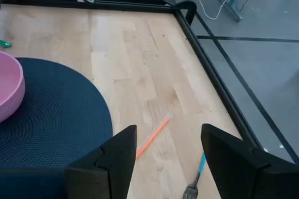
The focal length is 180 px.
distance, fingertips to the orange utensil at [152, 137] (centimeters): 25
